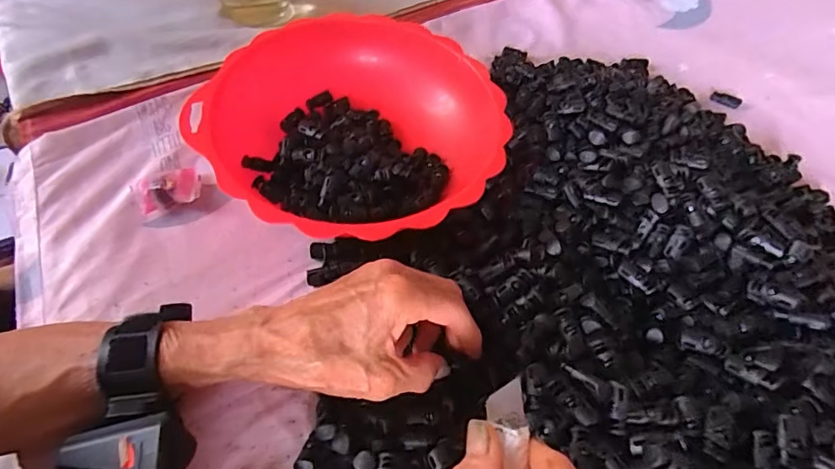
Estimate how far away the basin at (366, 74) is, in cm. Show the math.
Endpoints: (178, 126), (511, 126)
Physical size: about 28.8 cm
Apparent size = 511 - 178 = 333 px
Focal length: about 500 px
Distance = focal length * physical size / apparent size = 500 * 28.8 / 333 = 43.2 cm
